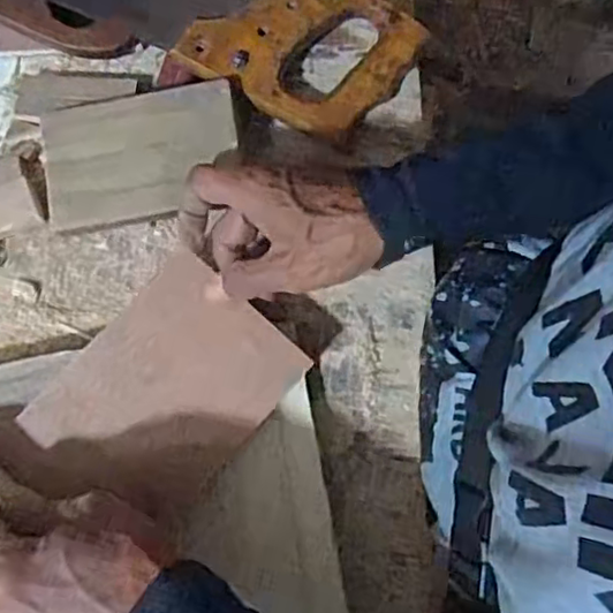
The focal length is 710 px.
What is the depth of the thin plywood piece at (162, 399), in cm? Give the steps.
Endpoints: (215, 276), (26, 483)
Physical size ~ 16.2 cm
Size in the image = sqrt((215 - 26)**2 + (483 - 276)**2) = 280 px
Depth = focal length * physical size / size in the image = 710 * 16.2 / 280 = 41.1 cm
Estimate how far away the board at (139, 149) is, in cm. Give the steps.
Endpoints: (44, 177), (237, 140)
Physical size ~ 12.5 cm
Size in the image = sqrt((237 - 44)**2 + (177 - 140)**2) = 197 px
Depth = focal length * physical size / size in the image = 710 * 12.5 / 197 = 45.1 cm
